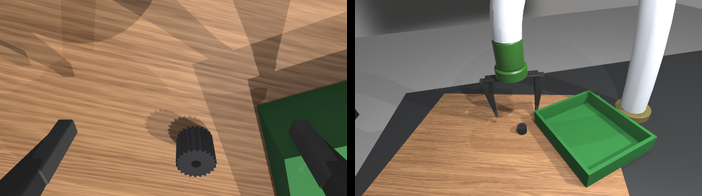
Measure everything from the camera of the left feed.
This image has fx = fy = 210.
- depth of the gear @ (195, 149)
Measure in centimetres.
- 12.2 centimetres
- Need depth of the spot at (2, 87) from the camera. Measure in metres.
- 0.129 metres
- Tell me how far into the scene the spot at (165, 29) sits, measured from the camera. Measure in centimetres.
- 10.7 centimetres
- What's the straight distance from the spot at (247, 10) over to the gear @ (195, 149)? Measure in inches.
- 3.0 inches
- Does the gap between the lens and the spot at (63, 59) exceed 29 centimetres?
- no
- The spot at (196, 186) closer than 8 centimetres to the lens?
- no
